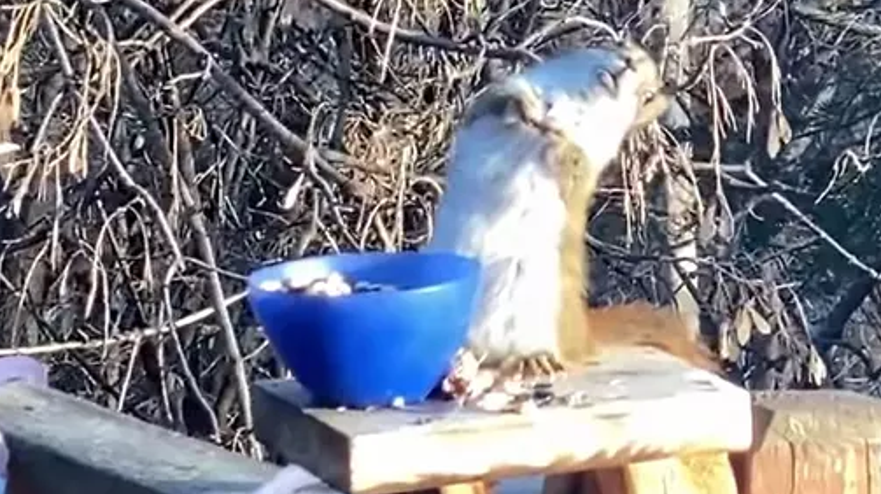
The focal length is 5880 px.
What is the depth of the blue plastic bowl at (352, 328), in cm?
277.3
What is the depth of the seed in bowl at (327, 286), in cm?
282.1
